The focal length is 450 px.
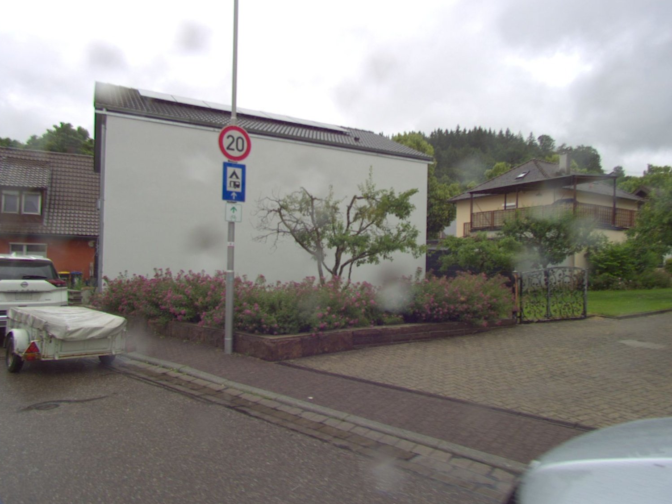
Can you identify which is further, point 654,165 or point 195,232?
point 654,165

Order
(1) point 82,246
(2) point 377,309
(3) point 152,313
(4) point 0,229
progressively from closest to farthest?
(2) point 377,309
(3) point 152,313
(4) point 0,229
(1) point 82,246

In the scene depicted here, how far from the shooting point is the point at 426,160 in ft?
56.7

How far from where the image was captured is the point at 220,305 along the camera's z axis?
7.70 m

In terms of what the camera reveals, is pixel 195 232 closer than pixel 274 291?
No

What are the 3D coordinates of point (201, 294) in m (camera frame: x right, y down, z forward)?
(-2.59, 0.79, 8.45)

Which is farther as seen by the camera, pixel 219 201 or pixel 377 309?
pixel 219 201

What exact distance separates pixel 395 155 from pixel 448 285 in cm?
848

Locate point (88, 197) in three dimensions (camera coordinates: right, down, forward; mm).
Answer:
(-14652, -3131, 25723)

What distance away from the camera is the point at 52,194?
24848mm

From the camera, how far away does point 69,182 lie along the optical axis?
2581 cm

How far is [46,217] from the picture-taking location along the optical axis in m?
23.5

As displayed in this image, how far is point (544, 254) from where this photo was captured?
55.6 ft

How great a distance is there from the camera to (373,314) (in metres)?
8.41

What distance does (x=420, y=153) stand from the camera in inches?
687

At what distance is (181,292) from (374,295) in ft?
11.6

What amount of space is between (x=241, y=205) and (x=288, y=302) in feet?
23.1

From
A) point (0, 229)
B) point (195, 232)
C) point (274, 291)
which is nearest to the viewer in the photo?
point (274, 291)

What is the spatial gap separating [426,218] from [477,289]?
8.23 meters

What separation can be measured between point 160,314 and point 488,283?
22.8 ft

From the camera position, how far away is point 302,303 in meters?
7.35

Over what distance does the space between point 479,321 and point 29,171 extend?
84.4 ft

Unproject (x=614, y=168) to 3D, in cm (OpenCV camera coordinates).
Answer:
(1419, -413, 2342)
